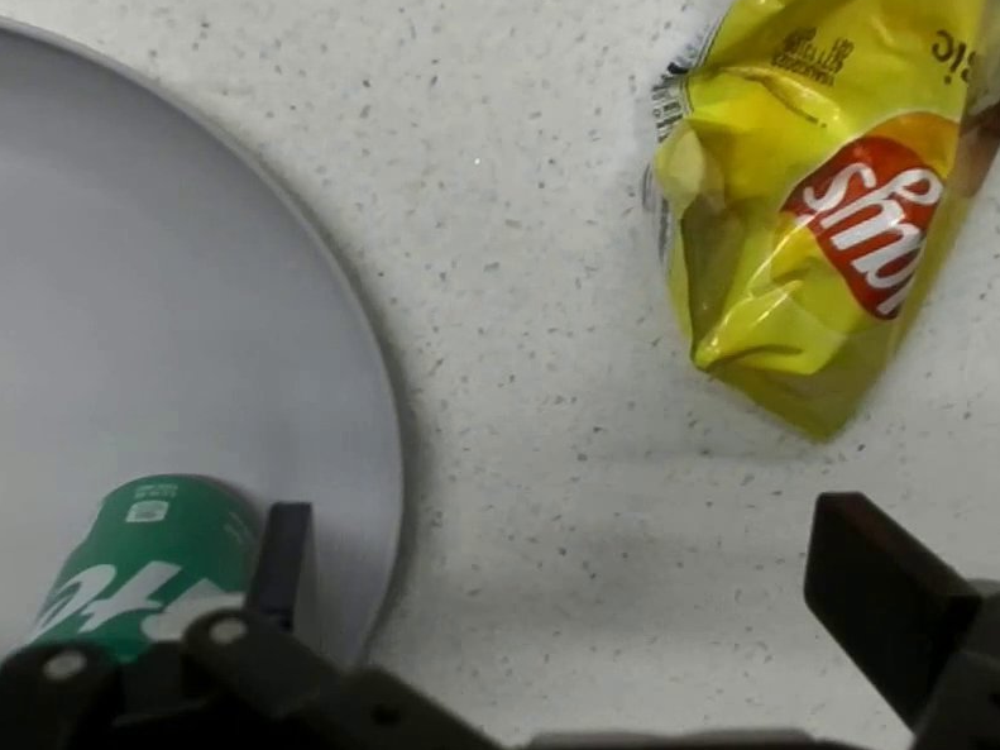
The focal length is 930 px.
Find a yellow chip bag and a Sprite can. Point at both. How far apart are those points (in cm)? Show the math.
Yellow chip bag: pixel (843, 101), depth ≈ 23.5 cm
Sprite can: pixel (158, 565), depth ≈ 22.9 cm
Gap across the image ≈ 20.8 cm
Depth gap = 23.5 - 22.9 = 0.6 cm
Straight-line distance = √(gap across the image² + depth gap²) = √(20.8² + 0.6²) = 20.8 cm
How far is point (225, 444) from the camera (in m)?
0.285
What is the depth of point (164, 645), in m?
0.123
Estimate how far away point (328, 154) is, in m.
0.258
